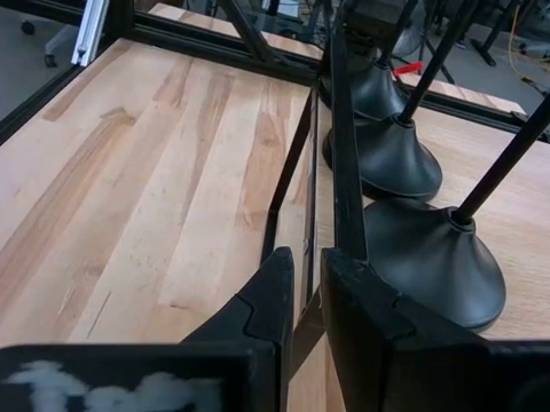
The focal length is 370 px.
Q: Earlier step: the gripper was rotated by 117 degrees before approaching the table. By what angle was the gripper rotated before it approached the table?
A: The gripper was rotated by 117 degrees before it approached the table.
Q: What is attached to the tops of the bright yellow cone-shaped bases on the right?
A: The cone-shaped bases on the right are black rather than bright yellow, and dark poles rise from their tops.
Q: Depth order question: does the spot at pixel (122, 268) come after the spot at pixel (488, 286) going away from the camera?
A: Yep.
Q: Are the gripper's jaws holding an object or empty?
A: The gripper's jaws appear to be empty.
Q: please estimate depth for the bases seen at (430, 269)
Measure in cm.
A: Approximately 14 cm.
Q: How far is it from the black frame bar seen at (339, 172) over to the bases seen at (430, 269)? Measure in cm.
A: That's roughly 5 cm.
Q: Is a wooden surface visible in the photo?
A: Yes, a wooden surface is visible in the photo.
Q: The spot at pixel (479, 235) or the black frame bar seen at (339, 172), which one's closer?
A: Should be the black frame bar seen at (339, 172).
